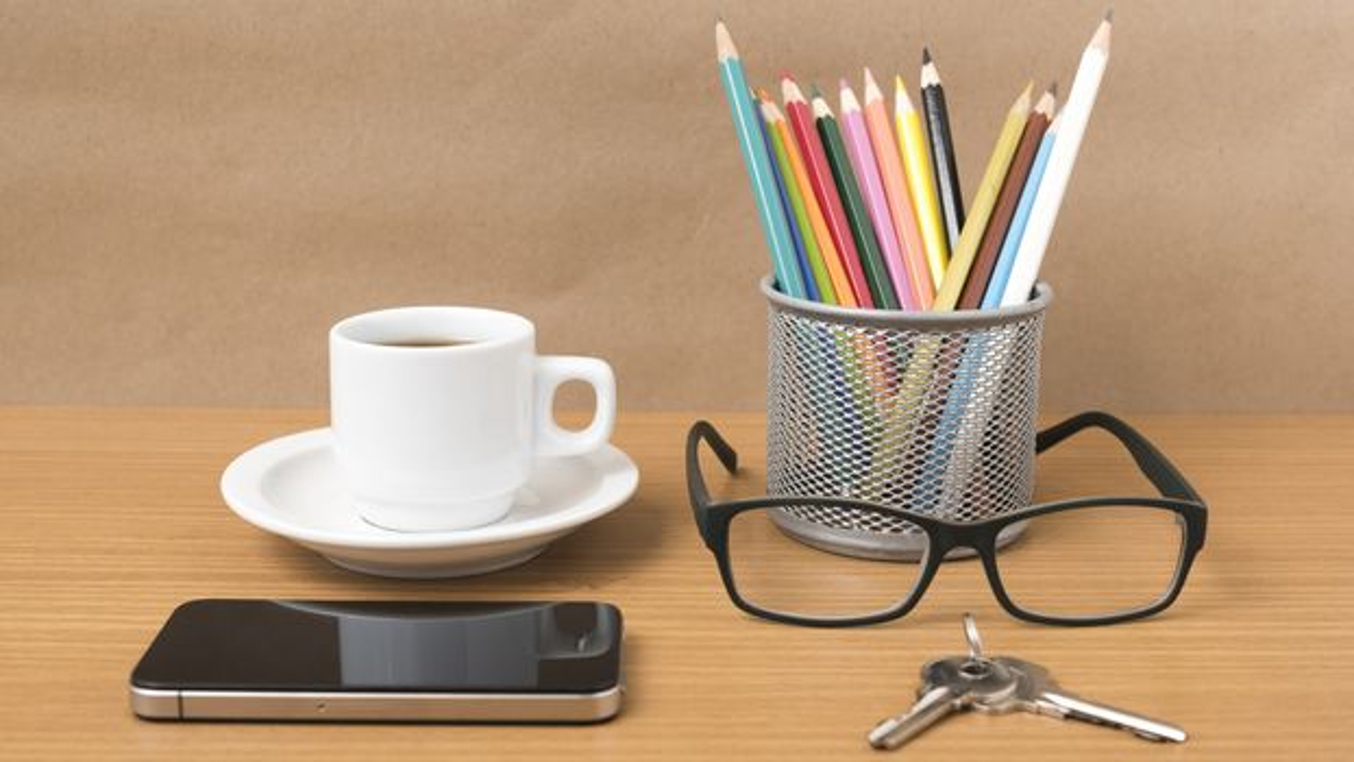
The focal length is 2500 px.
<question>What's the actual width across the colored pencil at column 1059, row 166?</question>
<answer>0.2 in</answer>
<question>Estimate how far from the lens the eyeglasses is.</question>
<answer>28.7 in</answer>
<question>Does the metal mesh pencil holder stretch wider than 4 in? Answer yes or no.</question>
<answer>no</answer>
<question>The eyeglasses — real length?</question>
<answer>5.5 in</answer>
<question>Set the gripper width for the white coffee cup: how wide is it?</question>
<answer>2.4 in</answer>
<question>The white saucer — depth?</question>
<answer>26.5 in</answer>
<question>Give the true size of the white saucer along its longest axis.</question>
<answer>4.4 in</answer>
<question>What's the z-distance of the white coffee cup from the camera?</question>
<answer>27.1 in</answer>
